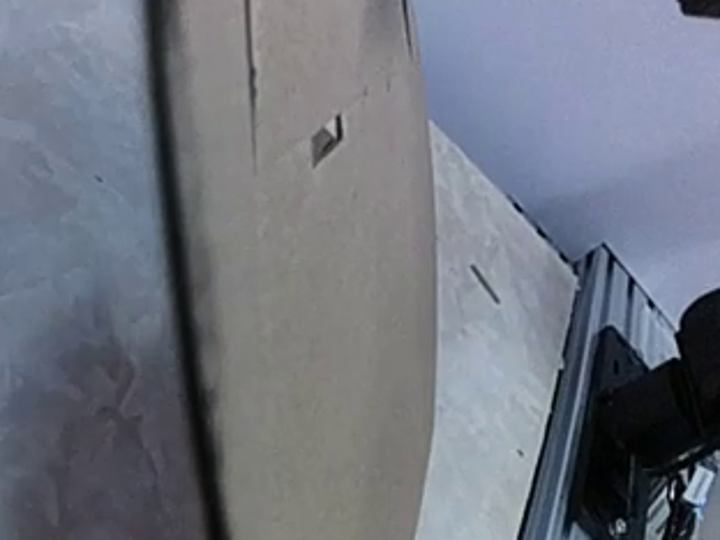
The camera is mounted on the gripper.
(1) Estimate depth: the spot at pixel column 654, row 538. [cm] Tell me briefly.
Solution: Close to 51.9 centimeters.
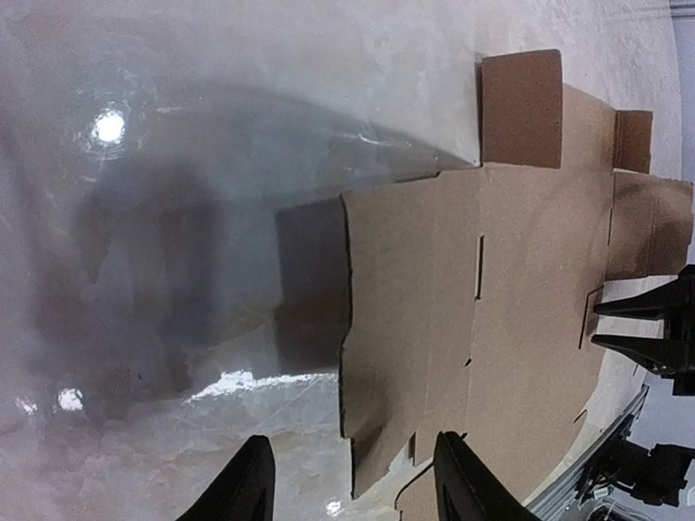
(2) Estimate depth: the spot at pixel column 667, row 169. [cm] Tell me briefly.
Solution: Close to 37.7 centimeters.
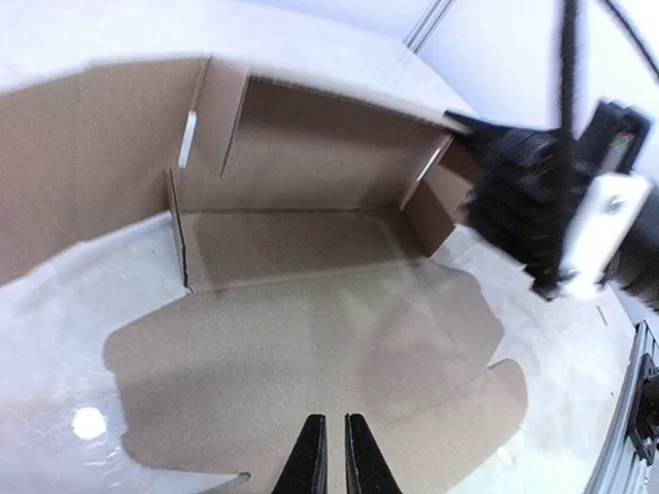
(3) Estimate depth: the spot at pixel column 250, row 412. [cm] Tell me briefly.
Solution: Close to 15.1 centimeters.
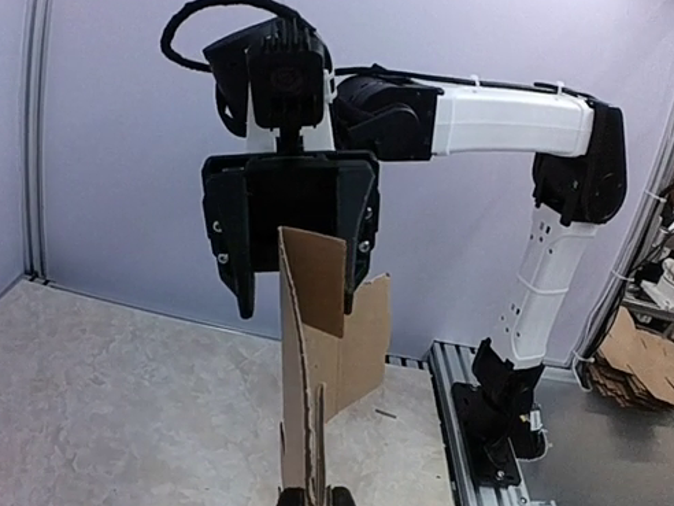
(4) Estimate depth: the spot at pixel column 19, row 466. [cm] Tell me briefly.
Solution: Close to 40.6 centimeters.
